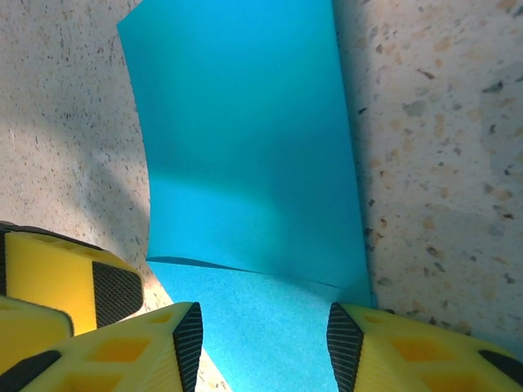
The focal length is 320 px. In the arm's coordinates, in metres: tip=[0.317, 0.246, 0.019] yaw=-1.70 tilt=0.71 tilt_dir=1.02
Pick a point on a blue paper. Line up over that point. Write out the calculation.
Blue paper: pixel (237, 79)
Spot straight below the gripper: (289, 302)
Error right in the picture: about -0.018 m
Error up in the picture: about 0.070 m
Picture right, in the arm's axes = (cos(yaw), sin(yaw)) = (cos(-1.70), sin(-1.70)) = (-0.129, -0.992)
Picture up, in the arm's axes = (-sin(yaw), cos(yaw)) = (0.992, -0.129)
Move = error right * picture right + error up * picture up = -0.018 * (-0.129, -0.992) + 0.070 * (0.992, -0.129) = (0.072, 0.009) m
Target = tip + move = (0.317, 0.246) + (0.072, 0.009) = (0.389, 0.255) m
Distance to move = sqrt(0.072^2 + 0.009^2) = 0.073 m
Already lined up (within 0.02 m)? 0.073 >= 0.02, so no
